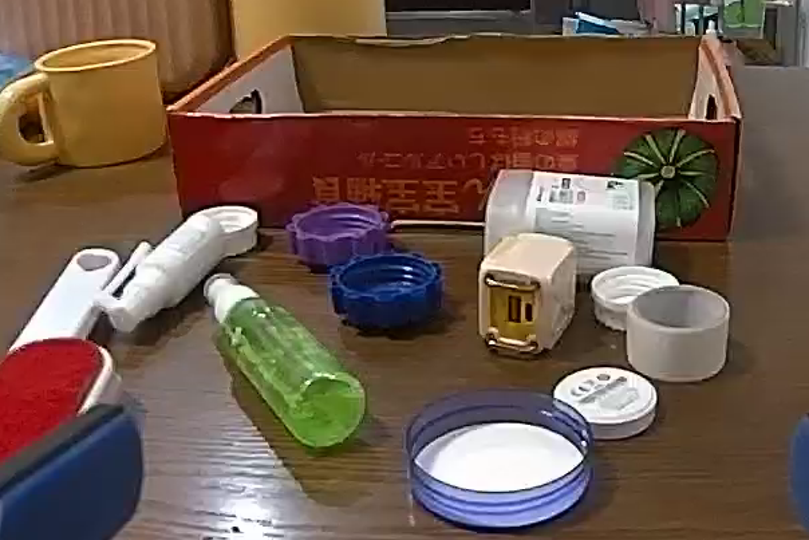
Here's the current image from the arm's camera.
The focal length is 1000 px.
- width (the blue-rimmed lid located at (500, 462)): 6.7 cm
- the blue-rimmed lid located at (500, 462) vs the yellow mug closest: the blue-rimmed lid
- the blue-rimmed lid located at (500, 462) → the yellow mug located at (98, 111) length: 46.9 cm
